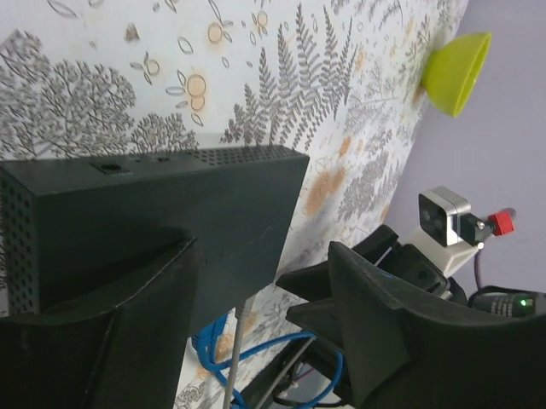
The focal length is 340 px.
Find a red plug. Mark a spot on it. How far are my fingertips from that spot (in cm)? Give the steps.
Where the fingertips would meet: pixel (263, 248), depth ≈ 14.9 cm
Red plug: pixel (503, 225), depth ≈ 26.6 cm
Forward = object depth - fingertip depth = 26.6 - 14.9 = 11.7 cm
Right of the fingertips ≈ 19.3 cm
Down from the fingertips ≈ -0.4 cm
Total distance = sqrt(forward^2 + right^2 + down^2) = sqrt(11.7^2 + 19.3^2 + (-0.4)^2) = 22.6 cm
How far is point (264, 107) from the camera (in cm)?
19.7
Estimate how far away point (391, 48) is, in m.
0.325
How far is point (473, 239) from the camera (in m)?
0.268
